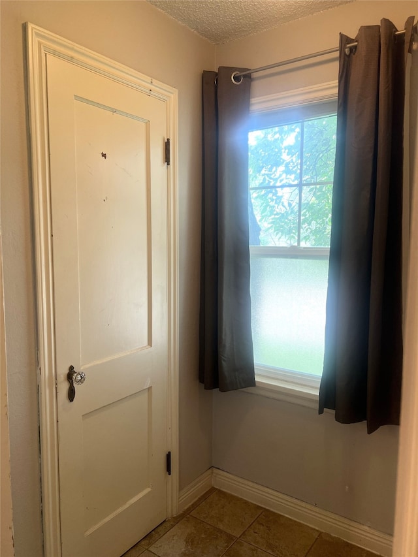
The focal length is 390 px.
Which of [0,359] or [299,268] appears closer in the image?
[0,359]

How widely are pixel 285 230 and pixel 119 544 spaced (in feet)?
5.61

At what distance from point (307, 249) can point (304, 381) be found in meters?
0.69

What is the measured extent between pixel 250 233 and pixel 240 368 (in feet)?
2.44

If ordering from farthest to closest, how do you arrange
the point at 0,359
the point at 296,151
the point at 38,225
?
the point at 296,151 → the point at 38,225 → the point at 0,359

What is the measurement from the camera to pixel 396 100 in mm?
1583

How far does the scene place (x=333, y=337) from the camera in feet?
5.75

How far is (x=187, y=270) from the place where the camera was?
6.86ft

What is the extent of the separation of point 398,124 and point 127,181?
115 cm

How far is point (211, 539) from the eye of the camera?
192 cm

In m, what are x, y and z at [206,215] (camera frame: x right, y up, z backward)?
(-0.01, 0.33, -2.08)

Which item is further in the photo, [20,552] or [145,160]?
[145,160]

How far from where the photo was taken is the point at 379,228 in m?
1.59

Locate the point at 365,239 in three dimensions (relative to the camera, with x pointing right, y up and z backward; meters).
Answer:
(0.66, 0.16, -1.65)

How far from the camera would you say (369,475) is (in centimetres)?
185

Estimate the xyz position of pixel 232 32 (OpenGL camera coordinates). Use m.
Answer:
(0.12, 1.26, -2.00)

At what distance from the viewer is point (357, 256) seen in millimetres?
1654

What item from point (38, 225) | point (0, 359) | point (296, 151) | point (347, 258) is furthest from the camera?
point (296, 151)

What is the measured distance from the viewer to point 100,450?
1.69 meters

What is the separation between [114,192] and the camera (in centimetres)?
166

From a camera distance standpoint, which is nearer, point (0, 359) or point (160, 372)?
point (0, 359)

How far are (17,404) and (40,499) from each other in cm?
39

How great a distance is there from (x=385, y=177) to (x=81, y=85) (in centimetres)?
124
